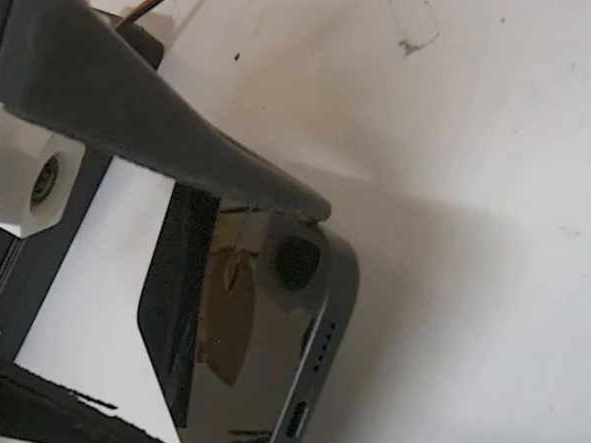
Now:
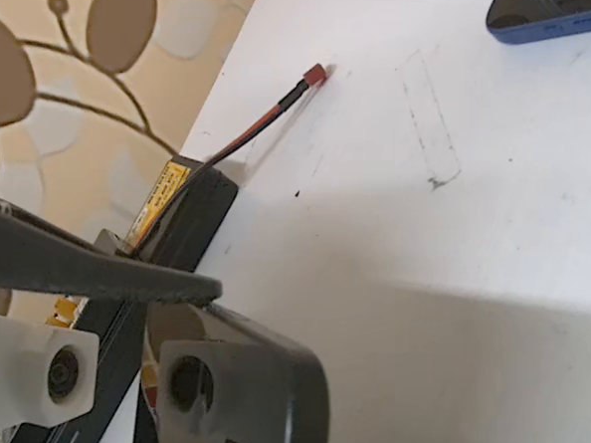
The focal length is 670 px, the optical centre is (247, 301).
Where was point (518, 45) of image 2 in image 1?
out of view
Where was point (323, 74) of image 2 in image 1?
out of view
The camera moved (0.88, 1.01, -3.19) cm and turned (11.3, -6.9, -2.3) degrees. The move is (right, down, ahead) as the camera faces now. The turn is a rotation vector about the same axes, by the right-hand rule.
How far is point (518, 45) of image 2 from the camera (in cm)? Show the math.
In image 1: out of view, so can't triangulate
Depth ≈ 23.3 cm
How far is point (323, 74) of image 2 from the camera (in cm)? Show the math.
In image 1: out of view, so can't triangulate
Depth ≈ 35.9 cm
